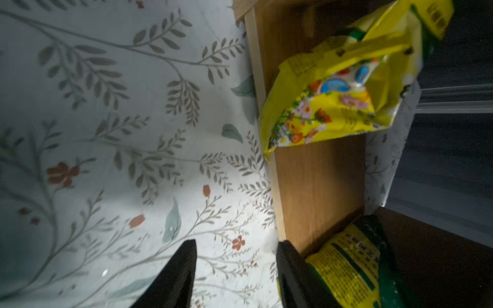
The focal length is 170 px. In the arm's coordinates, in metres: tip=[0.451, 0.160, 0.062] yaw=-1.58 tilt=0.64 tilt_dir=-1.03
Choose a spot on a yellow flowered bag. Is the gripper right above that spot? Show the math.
Yellow flowered bag: at (327, 107)
Where the gripper would land: (205, 208)
Offset right in the image ≈ 0.049 m
Offset up in the image ≈ 0.072 m
Image right, in the arm's axes = (cos(yaw), sin(yaw)) = (cos(-1.58), sin(-1.58)) = (-0.009, -1.000)
Image up, in the arm's axes = (-sin(yaw), cos(yaw)) = (1.000, -0.009)
Move = offset right × image right + offset up × image up = 0.049 × (-0.009, -1.000) + 0.072 × (1.000, -0.009) = (0.072, -0.050) m
Target = tip + move = (0.451, 0.160) + (0.072, -0.050) = (0.523, 0.110) m
Length of the move = √(0.072² + (-0.050)²) = 0.088 m
Lined up (within 0.02 m)? 0.088 ≥ 0.02, so no
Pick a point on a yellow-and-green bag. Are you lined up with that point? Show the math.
Yellow-and-green bag: at (347, 266)
Where the gripper would land: (205, 208)
Offset right in the image ≈ 0.131 m
Offset up in the image ≈ -0.070 m
Image right, in the arm's axes = (cos(yaw), sin(yaw)) = (cos(-1.58), sin(-1.58)) = (-0.009, -1.000)
Image up, in the arm's axes = (-sin(yaw), cos(yaw)) = (1.000, -0.009)
Move = offset right × image right + offset up × image up = 0.131 × (-0.009, -1.000) + (-0.070) × (1.000, -0.009) = (-0.071, -0.130) m
Target = tip + move = (0.451, 0.160) + (-0.071, -0.130) = (0.380, 0.030) m
Length of the move = √((-0.071)² + (-0.130)²) = 0.148 m
Lined up (within 0.02 m)? 0.148 ≥ 0.02, so no
